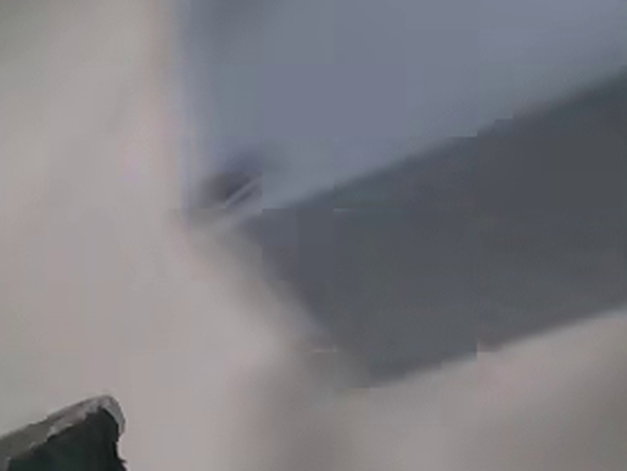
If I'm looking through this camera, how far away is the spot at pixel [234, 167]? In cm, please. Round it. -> Maybe 10 centimetres.
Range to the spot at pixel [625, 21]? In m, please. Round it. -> Maybe 0.09 metres.
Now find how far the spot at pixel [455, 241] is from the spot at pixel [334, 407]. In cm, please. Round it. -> My estimate is 4 centimetres.
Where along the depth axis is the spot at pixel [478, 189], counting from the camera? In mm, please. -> I'd say 98 millimetres.
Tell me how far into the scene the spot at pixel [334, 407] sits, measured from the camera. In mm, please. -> That's 138 millimetres.
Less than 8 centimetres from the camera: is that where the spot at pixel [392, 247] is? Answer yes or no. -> No
